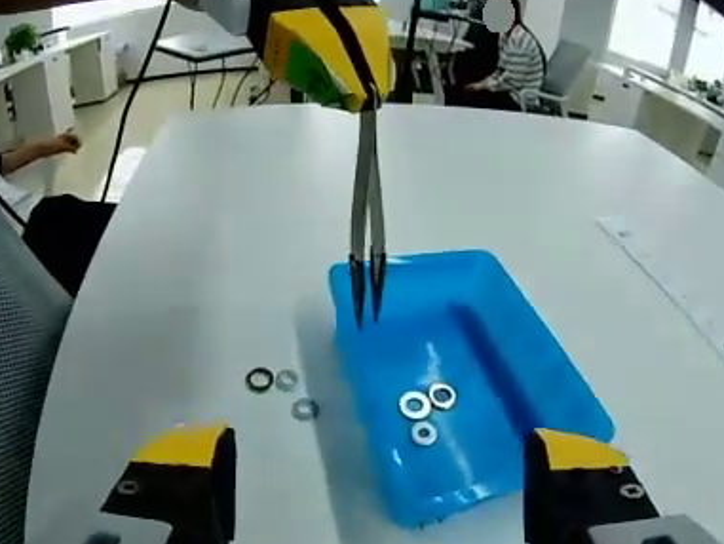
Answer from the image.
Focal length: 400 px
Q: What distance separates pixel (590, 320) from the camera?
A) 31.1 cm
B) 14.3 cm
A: A) 31.1 cm
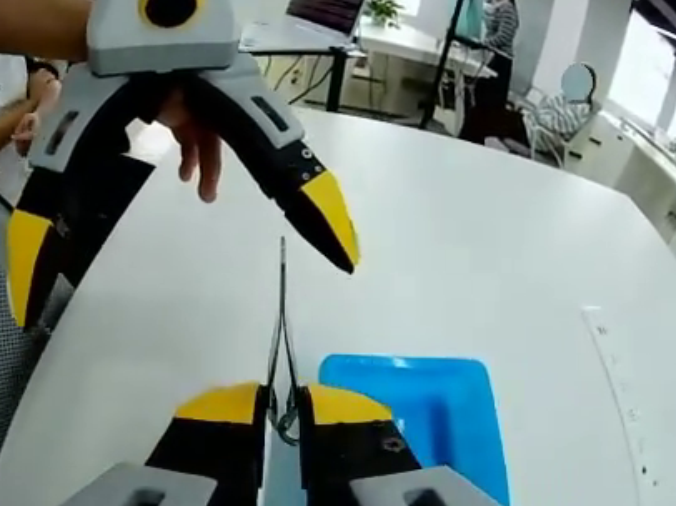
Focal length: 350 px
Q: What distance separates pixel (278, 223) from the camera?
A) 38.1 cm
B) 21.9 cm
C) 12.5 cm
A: A) 38.1 cm
